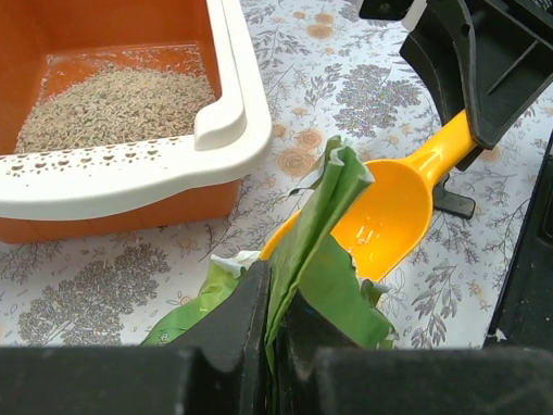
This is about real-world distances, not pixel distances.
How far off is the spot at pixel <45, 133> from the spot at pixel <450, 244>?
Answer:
43.8 centimeters
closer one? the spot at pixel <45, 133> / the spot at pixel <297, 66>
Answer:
The spot at pixel <45, 133>
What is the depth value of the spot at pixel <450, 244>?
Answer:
41.1 centimeters
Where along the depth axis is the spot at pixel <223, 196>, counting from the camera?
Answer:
38.0 centimeters
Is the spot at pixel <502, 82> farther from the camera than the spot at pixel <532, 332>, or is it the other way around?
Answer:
The spot at pixel <532, 332>
